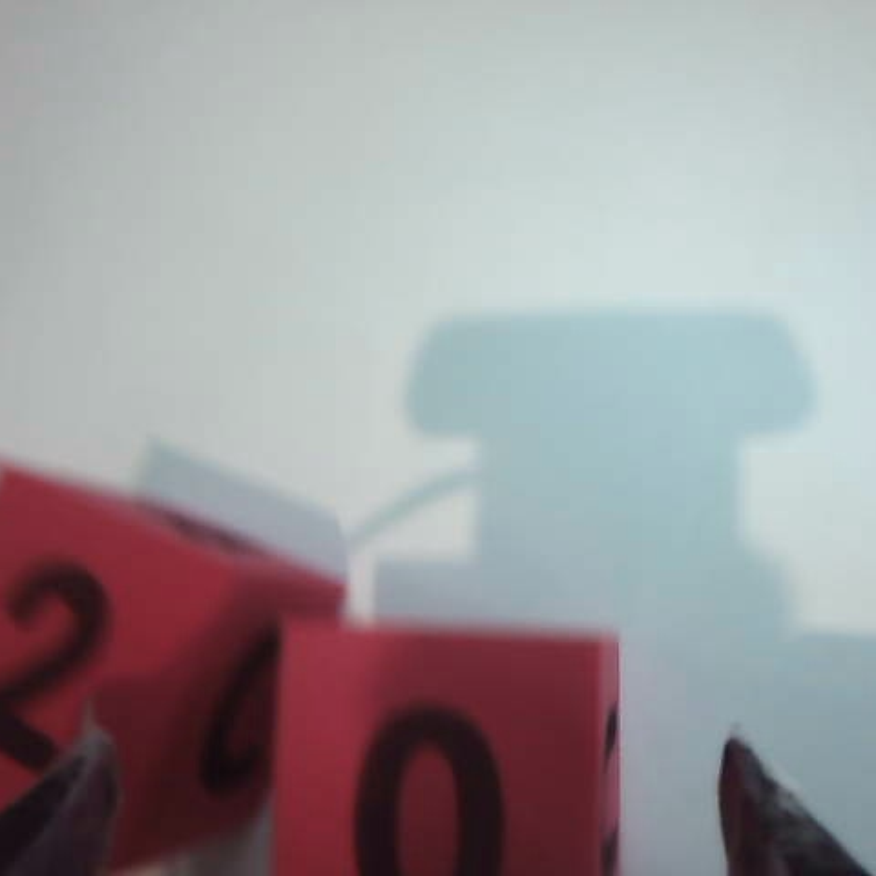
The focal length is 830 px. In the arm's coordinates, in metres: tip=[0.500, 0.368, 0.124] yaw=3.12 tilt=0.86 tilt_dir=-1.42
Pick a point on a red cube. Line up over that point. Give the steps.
Red cube: pixel (438, 752)
Spot straight below the gripper: (469, 744)
Offset right in the picture ≈ -0.004 m
Offset up in the picture ≈ -0.001 m
Picture right, in the arm's axes = (cos(yaw), sin(yaw)) = (cos(3.12), sin(3.12)) = (-1.000, 0.022)
Picture up, in the arm's axes = (-sin(yaw), cos(yaw)) = (-0.022, -1.000)
Move = offset right · picture right + offset up · picture up = -0.004 · (-1.000, 0.022) + (-0.001) · (-0.022, -1.000) = (0.004, 0.001) m
New position = tip + move = (0.500, 0.368) + (0.004, 0.001) = (0.504, 0.369) m
Distance to move = √(0.004² + 0.001²) = 0.004 m
Already lined up (within 0.02 m)? 0.004 < 0.02, so yes
